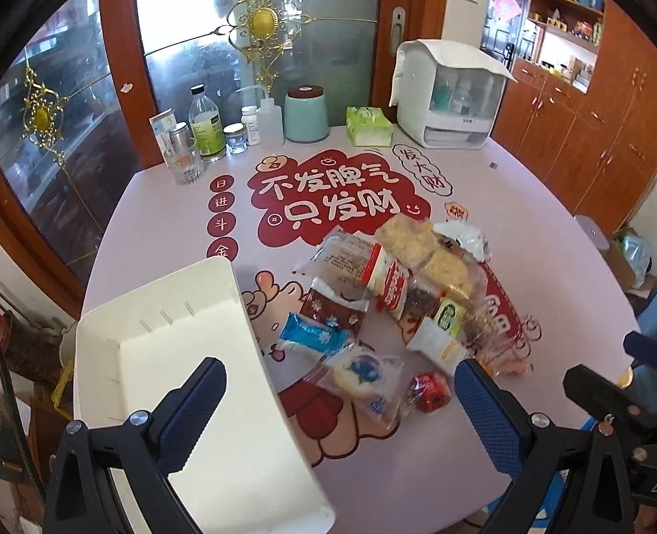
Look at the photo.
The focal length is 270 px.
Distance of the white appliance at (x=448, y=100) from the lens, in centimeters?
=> I'd estimate 54.3 cm.
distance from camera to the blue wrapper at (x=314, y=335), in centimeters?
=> Depth: 31.8 cm.
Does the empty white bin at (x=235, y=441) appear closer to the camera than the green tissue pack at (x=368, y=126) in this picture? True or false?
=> True.
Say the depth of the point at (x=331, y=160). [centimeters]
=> About 59.3 cm from the camera.
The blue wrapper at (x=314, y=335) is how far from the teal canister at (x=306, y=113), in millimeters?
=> That's roughly 521 mm.
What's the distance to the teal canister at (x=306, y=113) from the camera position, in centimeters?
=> 58.0 cm or so.
